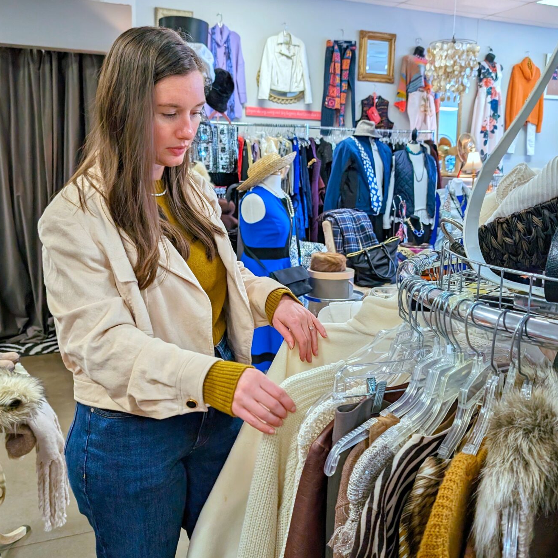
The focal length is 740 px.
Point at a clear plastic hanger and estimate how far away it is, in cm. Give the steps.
Position in the image: (466, 395)
Opposite edges: (449, 457), (481, 300)
Size in the image = √((481 - 449)² + (457 - 300)²) = 160 px
Actual size ≈ 24.1 cm
Depth = focal length × actual size / size in the image = 740 × 24.1 / 160 = 111.5 cm
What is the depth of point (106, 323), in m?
1.38
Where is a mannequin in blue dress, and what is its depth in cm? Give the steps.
Position in the image: (266, 246)
Opposite edges: (263, 370), (285, 156)
Size in the image = √((285 - 263)² + (370 - 156)²) = 215 px
Actual size ≈ 83.6 cm
Depth = focal length × actual size / size in the image = 740 × 83.6 / 215 = 287.7 cm
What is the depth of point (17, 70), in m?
3.59
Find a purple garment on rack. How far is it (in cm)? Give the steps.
Position in the image: (315, 193)
Opposite edges: (314, 139), (314, 240)
Size in the image = 240 - 139 = 101 px
Actual size ≈ 66.4 cm
Depth = focal length × actual size / size in the image = 740 × 66.4 / 101 = 486.5 cm
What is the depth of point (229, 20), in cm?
509.4
